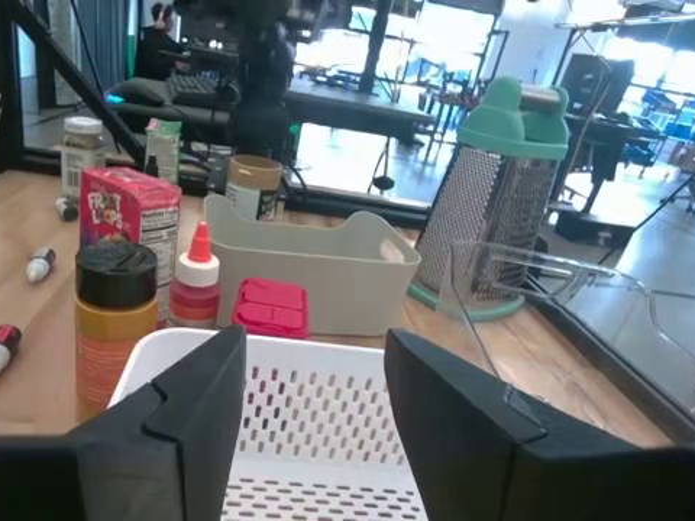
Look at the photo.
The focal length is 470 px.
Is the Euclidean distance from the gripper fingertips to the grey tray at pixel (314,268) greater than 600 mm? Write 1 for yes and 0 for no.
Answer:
0
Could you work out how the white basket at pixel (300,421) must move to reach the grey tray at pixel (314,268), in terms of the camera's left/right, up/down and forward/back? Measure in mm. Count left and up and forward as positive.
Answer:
[-17, 89, 120]
